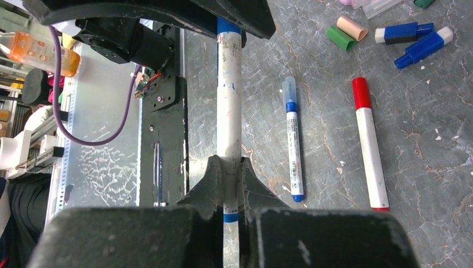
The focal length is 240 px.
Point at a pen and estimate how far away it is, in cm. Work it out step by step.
Location: (289, 83)
Opposite edges: (288, 76), (298, 201)
Apparent span = √((298 - 288)² + (201 - 76)²) = 125 px
Physical span ≈ 13.5 cm
Depth = focal length · physical span / apparent span = 240 · 13.5 / 125 = 25.9 cm
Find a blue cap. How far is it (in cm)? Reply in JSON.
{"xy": [298, 197], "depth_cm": 23.9}
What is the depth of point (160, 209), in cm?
3.5
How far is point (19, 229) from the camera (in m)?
0.77
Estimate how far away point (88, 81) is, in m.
0.65
